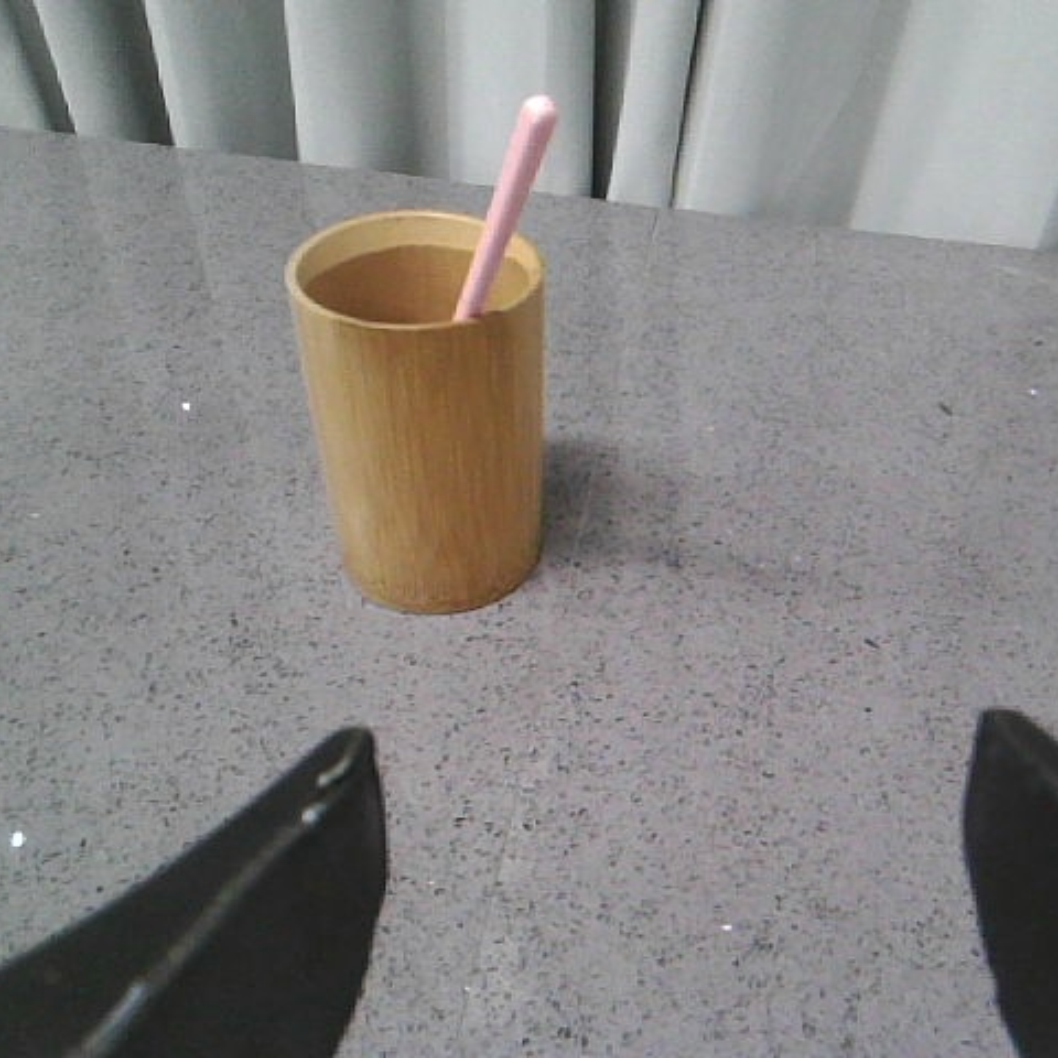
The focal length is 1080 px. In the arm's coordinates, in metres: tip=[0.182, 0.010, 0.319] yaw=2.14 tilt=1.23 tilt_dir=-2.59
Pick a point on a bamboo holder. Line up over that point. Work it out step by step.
Bamboo holder: at (422, 408)
Spot straight below the gripper: below the picture
Error right in the picture ≈ -0.081 m
Error up in the picture ≈ 0.217 m
Picture right, in the arm's axes = (cos(yaw), sin(yaw)) = (cos(2.14), sin(2.14)) = (-0.539, 0.842)
Picture up, in the arm's axes = (-sin(yaw), cos(yaw)) = (-0.842, -0.539)
Move = error right * picture right + error up * picture up = -0.081 * (-0.539, 0.842) + 0.217 * (-0.842, -0.539) = (-0.139, -0.185) m
Goal = tip + move = (0.182, 0.010) + (-0.139, -0.185) = (0.043, -0.175) m
Length of the move = sqrt((-0.139)^2 + (-0.185)^2) = 0.231 m
Lined up before the move (within 0.02 m)? 0.231 >= 0.02, so no
